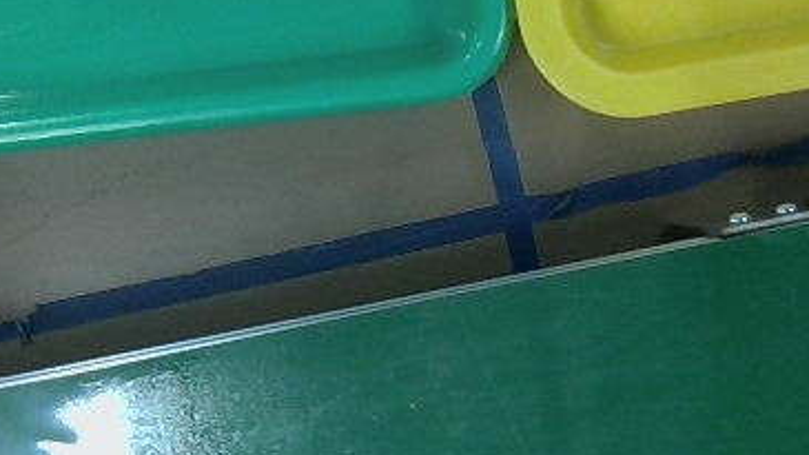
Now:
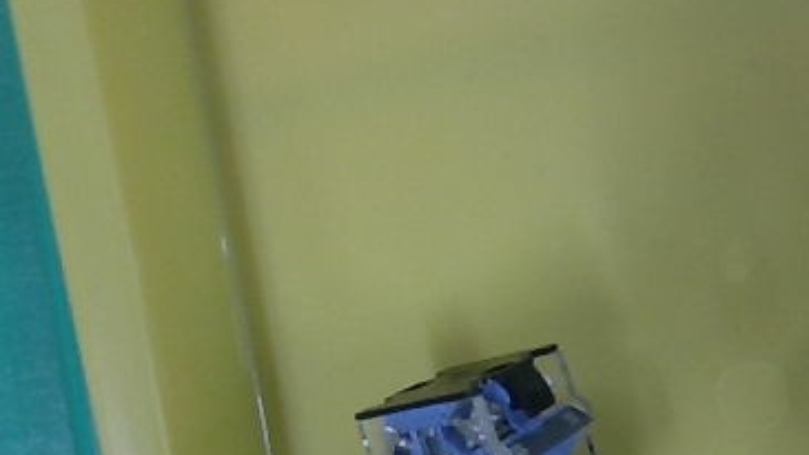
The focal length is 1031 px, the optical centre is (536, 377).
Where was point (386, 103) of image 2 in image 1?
out of view
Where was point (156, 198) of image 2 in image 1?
out of view
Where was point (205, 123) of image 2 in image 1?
out of view
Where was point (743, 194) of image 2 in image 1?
out of view
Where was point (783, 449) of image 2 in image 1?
out of view
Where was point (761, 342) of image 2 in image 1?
out of view
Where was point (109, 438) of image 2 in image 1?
out of view
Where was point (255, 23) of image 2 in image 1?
out of view
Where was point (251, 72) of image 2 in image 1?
out of view
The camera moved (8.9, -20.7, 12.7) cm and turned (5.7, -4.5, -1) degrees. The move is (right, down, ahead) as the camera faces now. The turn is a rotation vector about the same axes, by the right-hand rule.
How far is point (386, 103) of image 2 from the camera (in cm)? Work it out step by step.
Match in image 1: out of view, so can't triangulate
Estimated depth ≈ 22.0 cm
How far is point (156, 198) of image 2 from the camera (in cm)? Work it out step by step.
Match in image 1: out of view, so can't triangulate
Estimated depth ≈ 20.2 cm
